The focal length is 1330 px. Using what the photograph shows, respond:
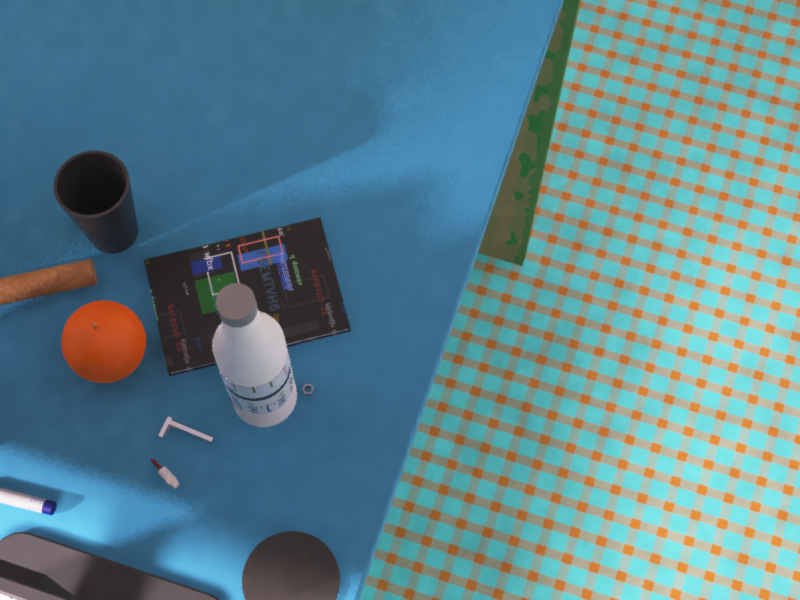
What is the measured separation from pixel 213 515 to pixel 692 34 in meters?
1.537

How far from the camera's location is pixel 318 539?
3.827ft

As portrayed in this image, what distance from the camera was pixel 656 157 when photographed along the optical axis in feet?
7.493

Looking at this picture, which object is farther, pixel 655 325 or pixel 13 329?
pixel 655 325

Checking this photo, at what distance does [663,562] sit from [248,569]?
1.029 metres

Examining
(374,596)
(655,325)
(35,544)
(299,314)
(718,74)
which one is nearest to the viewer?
(35,544)

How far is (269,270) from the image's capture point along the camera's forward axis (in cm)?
125.8

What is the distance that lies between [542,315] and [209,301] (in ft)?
3.330

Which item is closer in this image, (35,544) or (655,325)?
(35,544)

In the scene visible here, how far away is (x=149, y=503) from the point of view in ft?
3.881

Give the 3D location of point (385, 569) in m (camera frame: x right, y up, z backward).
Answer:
(-0.022, -0.410, -2.016)

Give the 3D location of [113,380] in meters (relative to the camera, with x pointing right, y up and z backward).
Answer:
(-0.258, -0.073, -1.194)

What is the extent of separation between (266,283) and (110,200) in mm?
173

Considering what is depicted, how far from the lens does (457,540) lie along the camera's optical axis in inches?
80.04

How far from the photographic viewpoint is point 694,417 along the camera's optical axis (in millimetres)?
2107

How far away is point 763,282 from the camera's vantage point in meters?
2.195

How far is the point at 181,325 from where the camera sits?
123.7 cm
